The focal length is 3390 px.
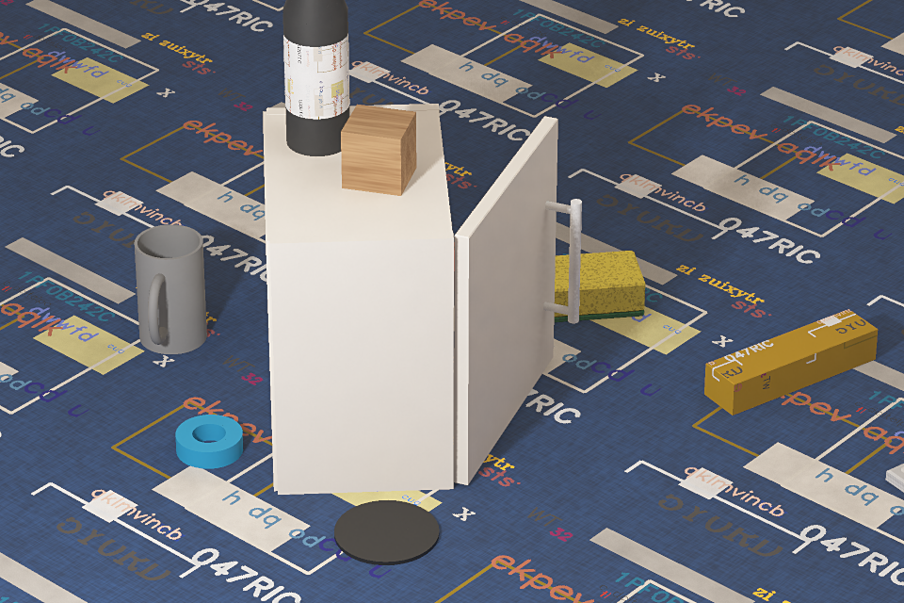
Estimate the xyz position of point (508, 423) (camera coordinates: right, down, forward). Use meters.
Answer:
(0.055, 0.118, 3.272)

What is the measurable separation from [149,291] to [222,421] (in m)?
0.163

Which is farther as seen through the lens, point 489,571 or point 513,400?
point 513,400

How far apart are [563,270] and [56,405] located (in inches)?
21.03

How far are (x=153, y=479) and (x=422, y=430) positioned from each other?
0.264 meters

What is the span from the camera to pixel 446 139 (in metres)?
3.751

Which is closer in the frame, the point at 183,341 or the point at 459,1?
the point at 183,341

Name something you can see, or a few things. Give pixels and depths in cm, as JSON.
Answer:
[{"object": "block", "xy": [379, 150], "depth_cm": 308.4}]

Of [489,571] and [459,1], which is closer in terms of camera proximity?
[489,571]

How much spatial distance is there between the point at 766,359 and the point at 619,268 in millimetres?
216

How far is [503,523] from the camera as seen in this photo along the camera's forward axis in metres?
3.138

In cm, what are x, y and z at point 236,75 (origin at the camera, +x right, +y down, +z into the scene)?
(-24.6, -25.8, 387.7)

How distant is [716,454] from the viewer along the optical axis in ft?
10.607

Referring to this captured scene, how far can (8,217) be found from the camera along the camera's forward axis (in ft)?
11.837

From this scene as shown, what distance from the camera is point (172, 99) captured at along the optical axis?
12.565 feet

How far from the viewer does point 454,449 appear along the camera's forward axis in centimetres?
316.9

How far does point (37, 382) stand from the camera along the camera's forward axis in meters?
3.337

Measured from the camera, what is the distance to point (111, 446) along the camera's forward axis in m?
3.244
